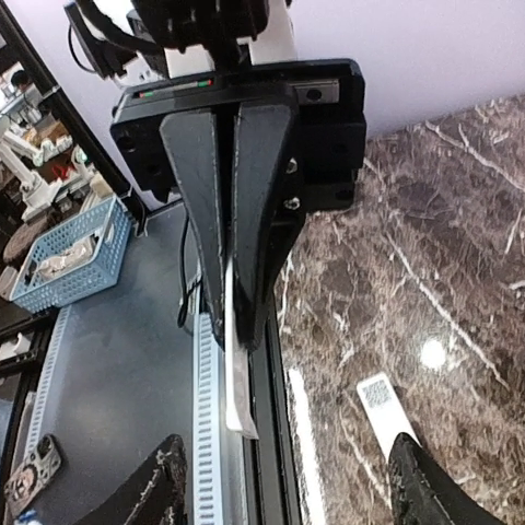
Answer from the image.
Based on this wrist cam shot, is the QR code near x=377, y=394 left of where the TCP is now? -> nope
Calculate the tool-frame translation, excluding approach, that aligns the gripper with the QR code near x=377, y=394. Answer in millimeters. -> right 94 mm, then down 192 mm
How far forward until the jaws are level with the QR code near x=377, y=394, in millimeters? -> ~209 mm
